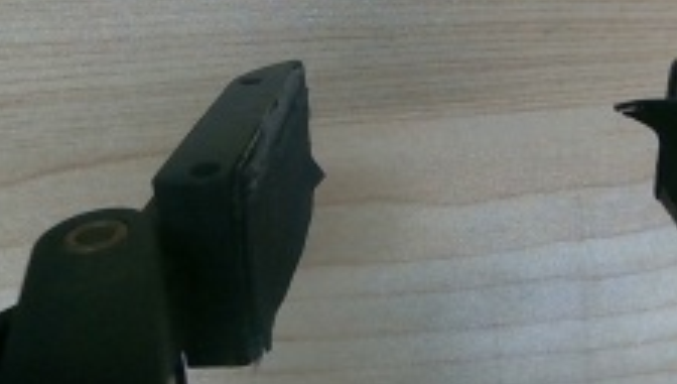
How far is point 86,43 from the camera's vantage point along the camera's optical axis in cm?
13.6

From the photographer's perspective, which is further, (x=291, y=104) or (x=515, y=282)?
(x=515, y=282)

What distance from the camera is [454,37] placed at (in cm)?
14.0

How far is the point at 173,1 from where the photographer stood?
136 millimetres

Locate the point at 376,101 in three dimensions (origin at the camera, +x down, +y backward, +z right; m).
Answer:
(-0.020, -0.141, 0.008)

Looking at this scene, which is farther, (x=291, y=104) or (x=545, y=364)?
(x=545, y=364)

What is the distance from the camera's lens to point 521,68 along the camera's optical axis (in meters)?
0.142

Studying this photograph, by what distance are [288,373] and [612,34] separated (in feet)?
0.342

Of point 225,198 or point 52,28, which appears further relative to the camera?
point 52,28

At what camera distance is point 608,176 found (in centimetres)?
14.6

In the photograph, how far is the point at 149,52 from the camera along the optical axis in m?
0.137

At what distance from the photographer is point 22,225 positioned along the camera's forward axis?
139 millimetres

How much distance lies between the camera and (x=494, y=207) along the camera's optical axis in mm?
145

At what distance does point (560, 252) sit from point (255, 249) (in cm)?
9.0

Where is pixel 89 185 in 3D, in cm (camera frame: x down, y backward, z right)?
(-0.2, -13.9, -4.9)

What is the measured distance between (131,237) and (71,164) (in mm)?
71

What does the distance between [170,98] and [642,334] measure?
0.119 metres

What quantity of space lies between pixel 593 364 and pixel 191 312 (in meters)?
0.106

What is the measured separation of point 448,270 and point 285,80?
0.068 metres

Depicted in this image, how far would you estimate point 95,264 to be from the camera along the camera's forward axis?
0.236 feet

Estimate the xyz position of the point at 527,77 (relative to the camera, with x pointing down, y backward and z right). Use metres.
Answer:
(-0.026, -0.142, 0.043)
